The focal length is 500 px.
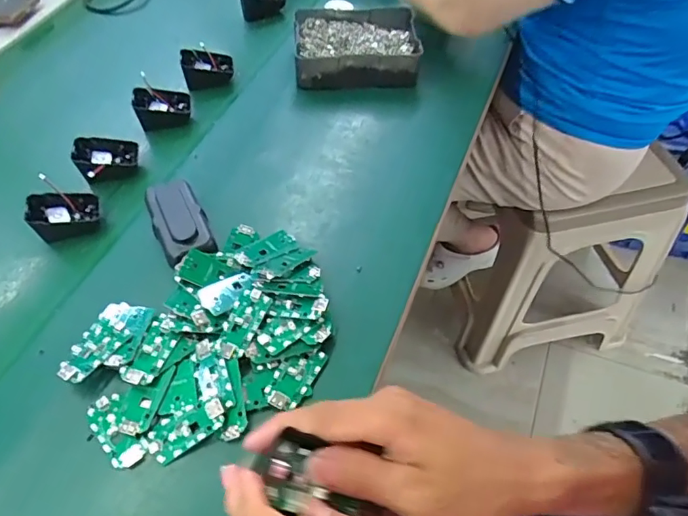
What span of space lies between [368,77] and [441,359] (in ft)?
2.584

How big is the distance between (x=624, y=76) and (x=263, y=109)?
0.486 m

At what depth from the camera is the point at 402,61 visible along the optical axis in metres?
0.638

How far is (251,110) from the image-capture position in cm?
64.4

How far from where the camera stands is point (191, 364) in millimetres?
414

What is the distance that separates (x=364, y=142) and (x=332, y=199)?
97 millimetres

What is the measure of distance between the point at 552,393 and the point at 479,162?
2.073 feet

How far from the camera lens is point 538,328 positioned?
3.607 feet

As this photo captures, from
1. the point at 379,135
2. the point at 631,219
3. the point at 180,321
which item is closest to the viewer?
the point at 180,321

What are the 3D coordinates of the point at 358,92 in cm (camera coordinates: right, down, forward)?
(1.7, -21.6, 65.7)

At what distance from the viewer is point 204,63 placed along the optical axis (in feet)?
2.194

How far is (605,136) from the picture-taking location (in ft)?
2.491

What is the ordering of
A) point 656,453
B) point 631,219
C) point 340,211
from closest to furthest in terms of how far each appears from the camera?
point 656,453 < point 340,211 < point 631,219

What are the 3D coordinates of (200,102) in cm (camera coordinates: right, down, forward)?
(-19.1, -20.6, 65.9)

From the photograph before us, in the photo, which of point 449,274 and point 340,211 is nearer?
point 340,211

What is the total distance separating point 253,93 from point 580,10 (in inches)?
17.22

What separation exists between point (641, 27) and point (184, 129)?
1.920ft

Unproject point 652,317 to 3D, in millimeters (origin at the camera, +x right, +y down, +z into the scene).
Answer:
(755, 149, 1252)

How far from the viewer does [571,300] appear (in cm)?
126.3

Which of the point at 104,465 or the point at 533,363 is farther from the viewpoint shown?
the point at 533,363

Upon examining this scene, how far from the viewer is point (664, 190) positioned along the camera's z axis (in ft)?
2.916

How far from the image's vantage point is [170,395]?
40.0 cm

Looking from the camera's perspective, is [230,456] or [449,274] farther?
[449,274]
